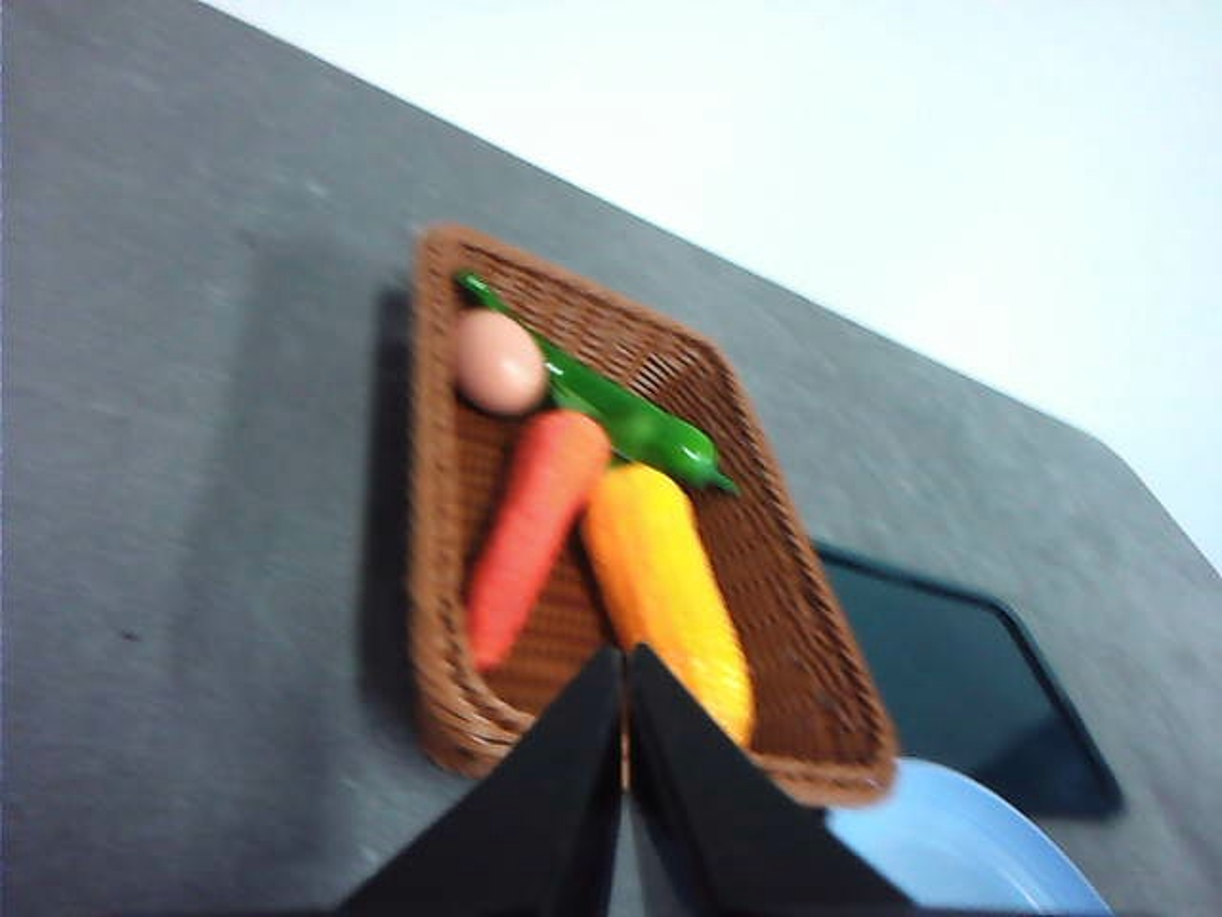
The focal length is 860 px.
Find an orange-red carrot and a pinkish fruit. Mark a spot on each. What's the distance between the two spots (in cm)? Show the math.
Orange-red carrot: pixel (535, 532), depth ~ 34.9 cm
Pinkish fruit: pixel (499, 360), depth ~ 41.8 cm
Offset in the image plane ~ 8.1 cm
Depth offset = 41.8 - 34.9 = 6.9 cm
Distance = sqrt(offset in the image plane**2 + depth offset**2) = sqrt(8.1**2 + 6.9**2) = 10.6 cm
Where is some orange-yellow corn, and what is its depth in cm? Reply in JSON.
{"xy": [669, 597], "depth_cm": 34.7}
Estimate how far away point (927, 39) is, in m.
0.74
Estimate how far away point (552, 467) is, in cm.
37.2
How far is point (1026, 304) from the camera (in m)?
0.97
